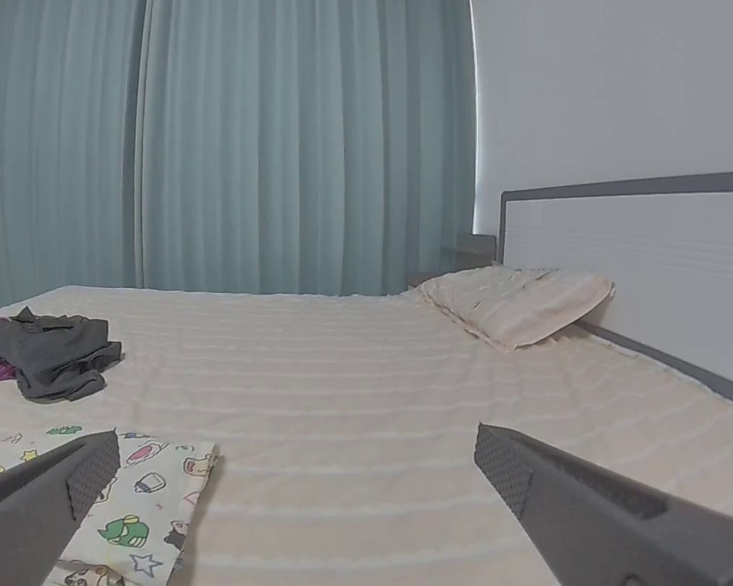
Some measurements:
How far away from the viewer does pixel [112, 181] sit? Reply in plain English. 1.52 m.
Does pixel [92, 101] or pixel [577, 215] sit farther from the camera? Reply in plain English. It would be pixel [92, 101].
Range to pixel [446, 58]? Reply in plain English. Estimated at 1.76 m.
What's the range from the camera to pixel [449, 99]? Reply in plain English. Pixel [449, 99] sits about 1.81 m away.
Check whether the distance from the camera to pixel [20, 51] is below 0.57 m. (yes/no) No.
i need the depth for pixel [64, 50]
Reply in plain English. That's 1.31 m.
